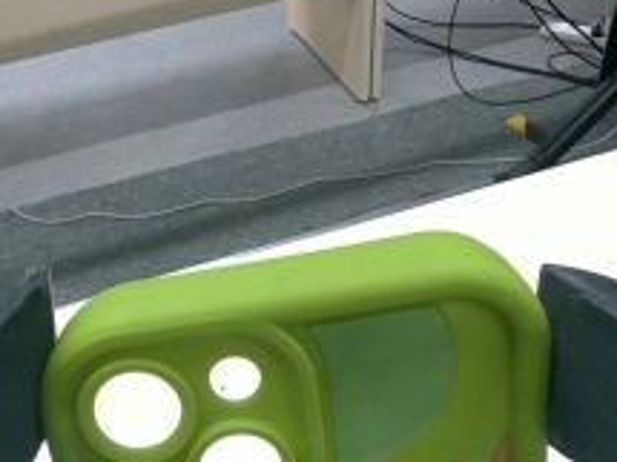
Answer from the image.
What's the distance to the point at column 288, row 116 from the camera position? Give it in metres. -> 1.72
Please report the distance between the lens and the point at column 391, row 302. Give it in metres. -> 0.09
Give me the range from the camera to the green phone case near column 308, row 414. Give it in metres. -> 0.09
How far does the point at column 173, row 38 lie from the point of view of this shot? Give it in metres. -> 2.14
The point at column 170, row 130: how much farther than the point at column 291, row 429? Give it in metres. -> 1.60
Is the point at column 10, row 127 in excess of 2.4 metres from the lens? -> no
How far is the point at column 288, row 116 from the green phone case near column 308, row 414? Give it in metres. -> 1.66
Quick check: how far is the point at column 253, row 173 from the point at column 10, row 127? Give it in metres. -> 0.79
